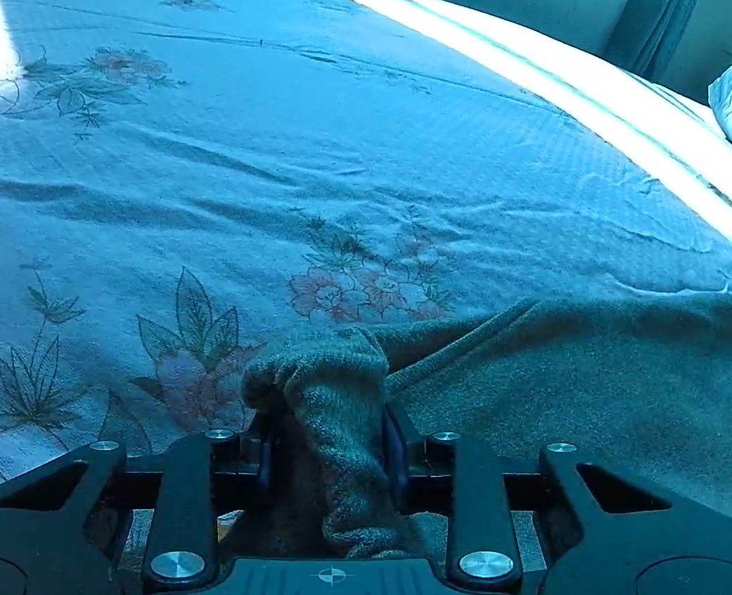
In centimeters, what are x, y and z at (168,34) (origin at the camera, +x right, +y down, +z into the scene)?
(-16.3, -22.0, 37.9)

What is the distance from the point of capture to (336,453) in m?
0.126

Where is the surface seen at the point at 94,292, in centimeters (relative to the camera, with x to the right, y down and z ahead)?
(-10.1, -0.2, 17.8)

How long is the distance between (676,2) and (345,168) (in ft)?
5.563

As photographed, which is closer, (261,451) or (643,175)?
(261,451)

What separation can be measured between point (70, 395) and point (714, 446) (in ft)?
0.916

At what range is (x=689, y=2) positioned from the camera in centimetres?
129.5

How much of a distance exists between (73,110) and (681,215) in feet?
1.621

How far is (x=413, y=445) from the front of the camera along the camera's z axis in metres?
0.113

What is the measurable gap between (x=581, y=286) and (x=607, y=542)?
0.242 m

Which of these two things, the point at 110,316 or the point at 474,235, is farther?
the point at 474,235

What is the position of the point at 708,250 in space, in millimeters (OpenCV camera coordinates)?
(301, -39, 390)

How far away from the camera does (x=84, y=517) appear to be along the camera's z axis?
6.6 centimetres

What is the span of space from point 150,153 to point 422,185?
0.156 metres

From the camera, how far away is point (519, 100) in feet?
1.665

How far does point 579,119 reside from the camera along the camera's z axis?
53.3 cm

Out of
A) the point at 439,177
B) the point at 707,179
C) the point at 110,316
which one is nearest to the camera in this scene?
the point at 110,316

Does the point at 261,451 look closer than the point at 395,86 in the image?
Yes

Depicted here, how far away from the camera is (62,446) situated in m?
0.136

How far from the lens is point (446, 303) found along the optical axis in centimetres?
24.2

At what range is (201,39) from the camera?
1.294 ft

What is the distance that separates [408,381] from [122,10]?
0.435 meters

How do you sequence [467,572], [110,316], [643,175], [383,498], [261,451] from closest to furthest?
[467,572] → [261,451] → [383,498] → [110,316] → [643,175]
